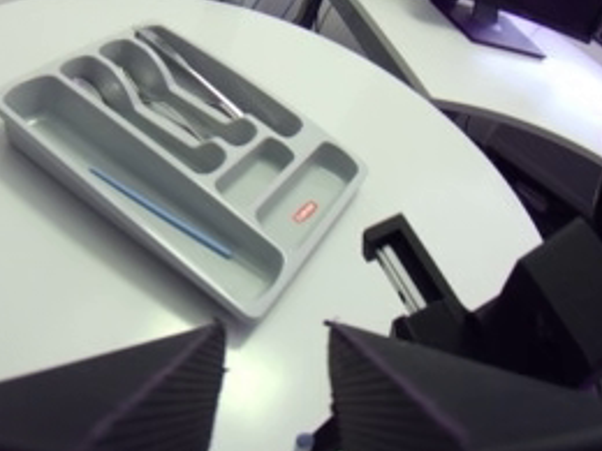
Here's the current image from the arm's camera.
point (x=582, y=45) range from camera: 1731 millimeters
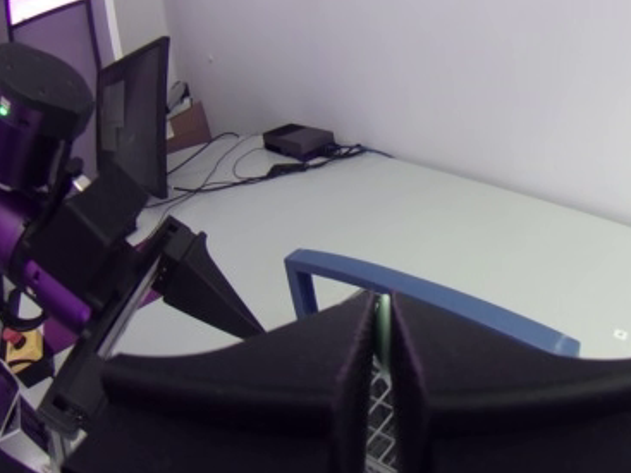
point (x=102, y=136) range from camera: 1191 millimeters
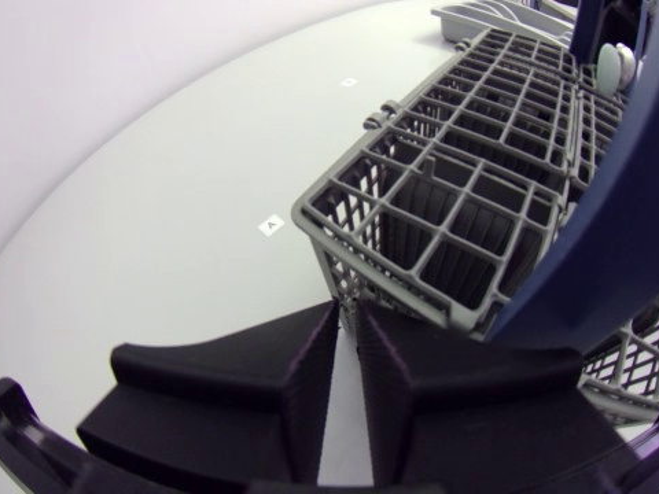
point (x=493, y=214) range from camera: 81 millimeters
